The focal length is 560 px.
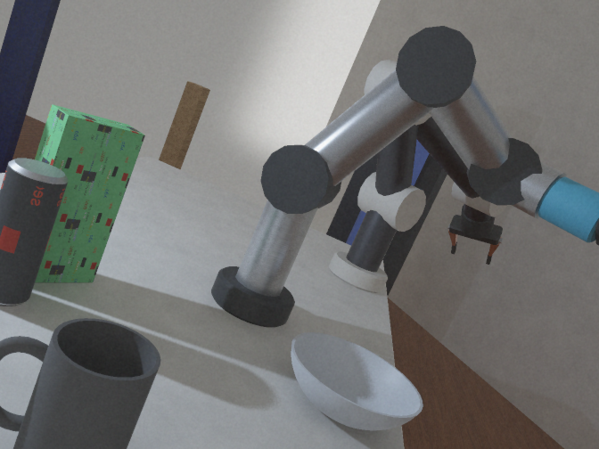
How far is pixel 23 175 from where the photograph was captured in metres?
0.477

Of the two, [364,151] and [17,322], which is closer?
[17,322]

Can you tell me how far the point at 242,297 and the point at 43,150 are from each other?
0.964ft

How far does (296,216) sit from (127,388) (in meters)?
0.407

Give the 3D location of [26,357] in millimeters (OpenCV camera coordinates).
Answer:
(-228, 111, 455)

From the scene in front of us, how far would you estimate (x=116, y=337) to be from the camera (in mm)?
377

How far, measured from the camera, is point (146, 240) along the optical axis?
2.771 feet

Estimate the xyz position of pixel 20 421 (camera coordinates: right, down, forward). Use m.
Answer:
(-0.178, 0.126, 0.349)

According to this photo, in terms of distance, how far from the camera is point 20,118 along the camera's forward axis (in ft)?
8.398

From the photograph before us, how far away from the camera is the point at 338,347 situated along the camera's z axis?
2.178 ft

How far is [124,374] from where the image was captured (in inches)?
14.99

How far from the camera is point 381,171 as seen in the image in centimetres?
104.0

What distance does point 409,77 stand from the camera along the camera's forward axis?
0.635 m

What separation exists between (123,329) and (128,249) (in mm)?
420

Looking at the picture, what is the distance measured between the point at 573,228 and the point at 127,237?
0.598 metres

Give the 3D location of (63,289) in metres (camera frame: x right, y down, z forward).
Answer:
(-0.254, 0.071, 0.590)

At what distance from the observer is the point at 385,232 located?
3.539ft

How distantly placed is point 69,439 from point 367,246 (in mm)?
813

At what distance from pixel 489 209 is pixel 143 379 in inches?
40.00
